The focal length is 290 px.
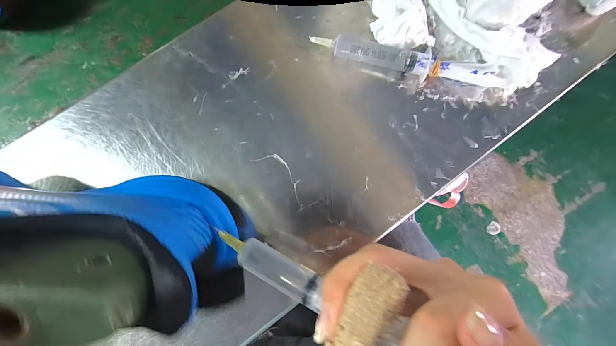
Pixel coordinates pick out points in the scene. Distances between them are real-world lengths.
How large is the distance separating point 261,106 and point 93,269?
0.161 metres

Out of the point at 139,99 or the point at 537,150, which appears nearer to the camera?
the point at 139,99

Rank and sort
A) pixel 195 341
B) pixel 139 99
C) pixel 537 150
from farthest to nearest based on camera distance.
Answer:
1. pixel 537 150
2. pixel 139 99
3. pixel 195 341

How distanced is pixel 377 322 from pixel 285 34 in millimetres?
225

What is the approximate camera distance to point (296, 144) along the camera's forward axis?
0.232 meters

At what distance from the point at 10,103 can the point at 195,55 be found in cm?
18.4

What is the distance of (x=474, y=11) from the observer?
0.225 meters

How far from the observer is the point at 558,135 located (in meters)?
0.939

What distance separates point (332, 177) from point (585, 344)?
134.4 cm

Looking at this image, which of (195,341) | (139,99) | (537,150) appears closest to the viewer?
(195,341)

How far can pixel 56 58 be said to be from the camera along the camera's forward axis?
10.53 inches

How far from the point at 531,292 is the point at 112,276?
1.249 metres

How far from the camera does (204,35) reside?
0.802ft

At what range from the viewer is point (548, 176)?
954mm

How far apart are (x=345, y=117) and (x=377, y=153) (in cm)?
4.0

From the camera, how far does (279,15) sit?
0.804ft

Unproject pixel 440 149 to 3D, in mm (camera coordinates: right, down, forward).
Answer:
(109, -19, 234)

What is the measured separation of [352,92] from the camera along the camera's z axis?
0.239 meters

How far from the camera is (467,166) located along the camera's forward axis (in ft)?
0.767

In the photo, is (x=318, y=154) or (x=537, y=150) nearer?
(x=318, y=154)

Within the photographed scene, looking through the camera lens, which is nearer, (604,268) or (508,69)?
(508,69)

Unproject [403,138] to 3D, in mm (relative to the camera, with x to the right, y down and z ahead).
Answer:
(79, -28, 234)

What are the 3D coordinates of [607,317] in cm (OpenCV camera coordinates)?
(103.7, 50.2, 98.7)
